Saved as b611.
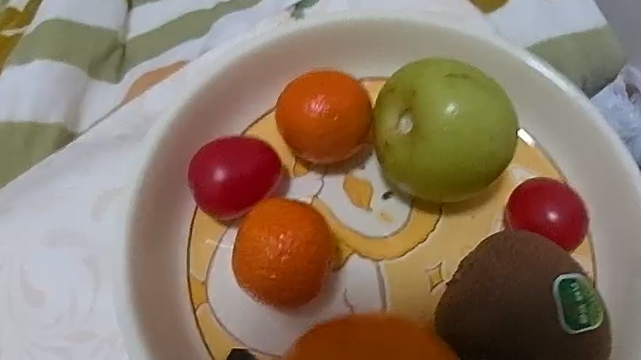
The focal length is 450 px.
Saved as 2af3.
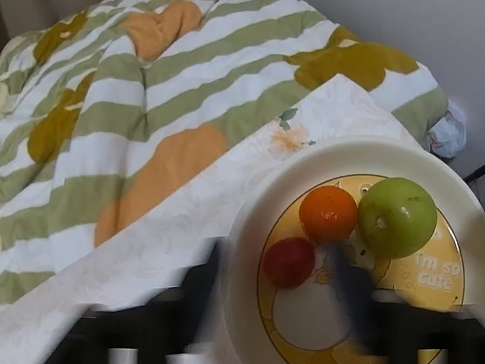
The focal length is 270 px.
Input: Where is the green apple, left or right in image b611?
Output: right
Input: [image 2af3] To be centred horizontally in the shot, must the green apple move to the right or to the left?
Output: left
